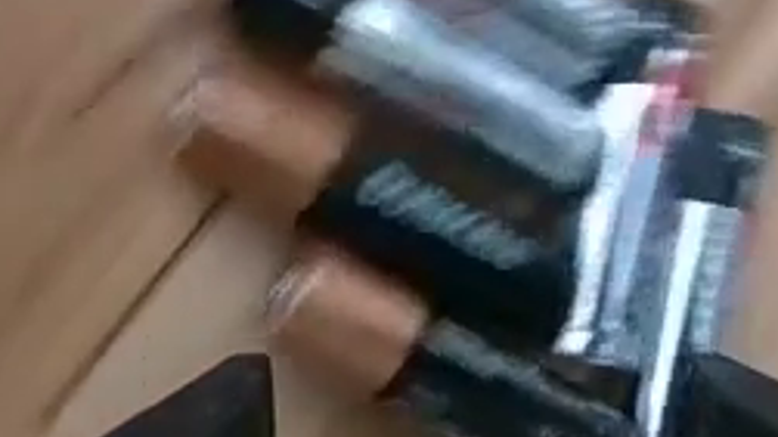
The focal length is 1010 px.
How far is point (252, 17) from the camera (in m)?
0.12
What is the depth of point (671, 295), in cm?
12.8
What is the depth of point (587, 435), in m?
0.12
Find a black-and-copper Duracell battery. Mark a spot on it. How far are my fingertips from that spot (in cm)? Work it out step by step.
Where the fingertips would meet: pixel (490, 404), depth ≈ 11.0 cm
Black-and-copper Duracell battery: pixel (351, 323), depth ≈ 12.0 cm
Forward = object depth - fingertip depth = 12.0 - 11.0 = 1.0 cm
Right of the fingertips ≈ -1.5 cm
Down from the fingertips ≈ -0.8 cm
Total distance = sqrt(forward^2 + right^2 + down^2) = sqrt(1.0^2 + (-1.5)^2 + (-0.8)^2) = 2.0 cm
